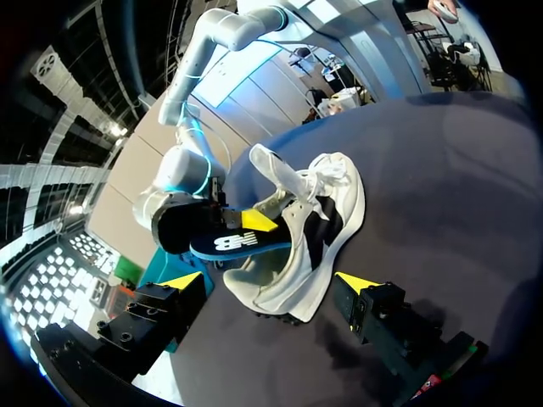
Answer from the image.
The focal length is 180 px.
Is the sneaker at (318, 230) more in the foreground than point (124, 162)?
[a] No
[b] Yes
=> b
